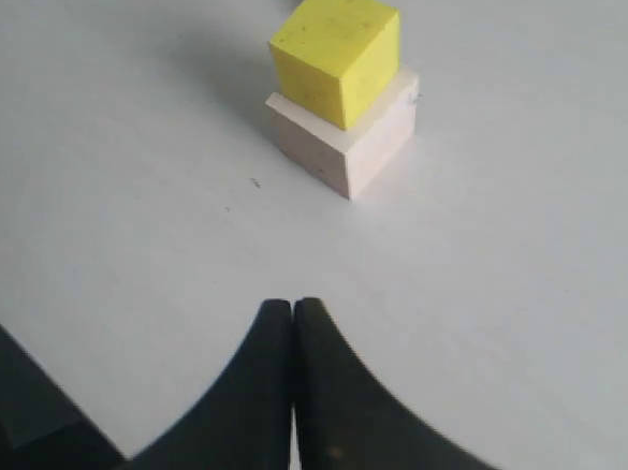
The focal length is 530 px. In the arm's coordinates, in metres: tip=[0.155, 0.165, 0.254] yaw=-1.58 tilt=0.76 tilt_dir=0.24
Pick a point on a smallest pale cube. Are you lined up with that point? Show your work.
Smallest pale cube: at (346, 159)
Spot straight below the gripper: (368, 383)
Offset right in the picture: about -0.005 m
Offset up in the picture: about 0.145 m
Picture right, in the arm's axes = (cos(yaw), sin(yaw)) = (cos(-1.58), sin(-1.58)) = (-0.009, -1.000)
Picture up, in the arm's axes = (-sin(yaw), cos(yaw)) = (1.000, -0.009)
Move = offset right * picture right + offset up * picture up = -0.005 * (-0.009, -1.000) + 0.145 * (1.000, -0.009) = (0.145, 0.004) m
Goal = tip + move = (0.155, 0.165) + (0.145, 0.004) = (0.300, 0.169) m
Distance to move = sqrt(0.145^2 + 0.004^2) = 0.145 m
Lined up (within 0.02 m)? 0.145 >= 0.02, so no
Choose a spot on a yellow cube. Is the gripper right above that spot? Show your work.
Yellow cube: at (336, 48)
Spot straight below the gripper: (368, 383)
Offset right in the picture: about -0.004 m
Offset up in the picture: about 0.189 m
Picture right, in the arm's axes = (cos(yaw), sin(yaw)) = (cos(-1.58), sin(-1.58)) = (-0.009, -1.000)
Picture up, in the arm's axes = (-sin(yaw), cos(yaw)) = (1.000, -0.009)
Move = offset right * picture right + offset up * picture up = -0.004 * (-0.009, -1.000) + 0.189 * (1.000, -0.009) = (0.189, 0.002) m
Goal = tip + move = (0.155, 0.165) + (0.189, 0.002) = (0.344, 0.167) m
Distance to move = sqrt(0.189^2 + 0.002^2) = 0.189 m
Lined up (within 0.02 m)? 0.189 >= 0.02, so no
